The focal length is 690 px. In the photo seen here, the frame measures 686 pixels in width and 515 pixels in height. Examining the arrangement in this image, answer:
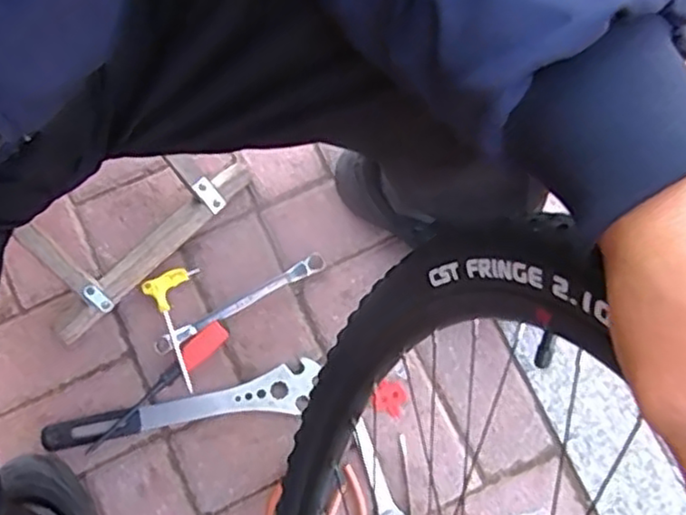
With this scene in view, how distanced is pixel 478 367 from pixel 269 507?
0.935 feet

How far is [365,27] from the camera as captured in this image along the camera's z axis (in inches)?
11.92

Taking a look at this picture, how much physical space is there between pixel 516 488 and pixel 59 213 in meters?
0.623

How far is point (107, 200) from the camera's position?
2.741 ft

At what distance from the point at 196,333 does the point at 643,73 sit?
0.629 m

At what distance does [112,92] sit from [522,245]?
0.930ft

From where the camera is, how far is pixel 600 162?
0.764ft

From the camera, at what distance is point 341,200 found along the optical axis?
83.9 cm

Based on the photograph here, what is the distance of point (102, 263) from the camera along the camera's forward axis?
817 mm

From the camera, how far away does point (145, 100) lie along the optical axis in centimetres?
46.0

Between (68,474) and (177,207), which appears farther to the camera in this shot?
(177,207)

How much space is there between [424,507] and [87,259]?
1.582 feet

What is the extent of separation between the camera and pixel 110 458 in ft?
2.532

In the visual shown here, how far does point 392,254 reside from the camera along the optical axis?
817 mm

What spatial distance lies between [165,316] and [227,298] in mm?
73

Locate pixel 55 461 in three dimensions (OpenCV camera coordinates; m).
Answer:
(-0.315, 0.223, 0.755)

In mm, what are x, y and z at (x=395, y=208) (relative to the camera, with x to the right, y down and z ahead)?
(56, -52, 734)

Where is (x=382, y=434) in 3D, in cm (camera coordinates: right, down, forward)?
(4.5, 20.2, 78.2)

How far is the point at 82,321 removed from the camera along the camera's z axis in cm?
78.3
